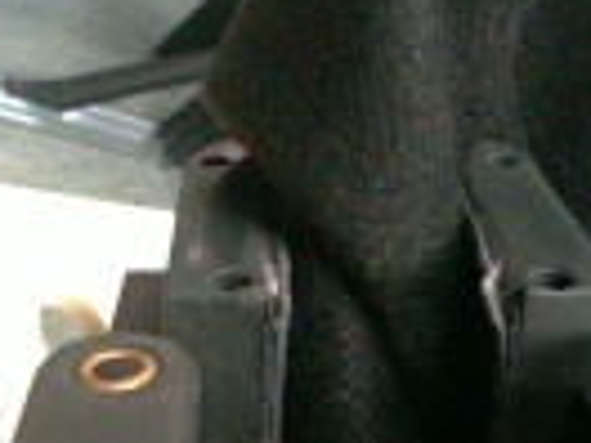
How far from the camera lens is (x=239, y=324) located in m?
0.078

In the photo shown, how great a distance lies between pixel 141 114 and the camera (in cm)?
164.5

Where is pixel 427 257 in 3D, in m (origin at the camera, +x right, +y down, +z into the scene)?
(0.012, 0.003, 0.087)

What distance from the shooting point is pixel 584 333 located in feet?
0.255

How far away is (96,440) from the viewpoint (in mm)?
65

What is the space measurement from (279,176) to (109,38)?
1669 millimetres

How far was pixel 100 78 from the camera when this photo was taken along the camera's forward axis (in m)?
1.472

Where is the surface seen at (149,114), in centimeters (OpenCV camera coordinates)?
(-25.3, -18.7, 166.7)

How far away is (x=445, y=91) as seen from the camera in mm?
90

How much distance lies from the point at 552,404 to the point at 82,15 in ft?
5.491

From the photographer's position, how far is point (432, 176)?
0.088m

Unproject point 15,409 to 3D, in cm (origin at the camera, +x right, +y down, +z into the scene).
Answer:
(-12.7, 8.5, 43.8)

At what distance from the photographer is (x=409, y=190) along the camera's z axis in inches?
3.42

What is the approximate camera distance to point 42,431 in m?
0.066
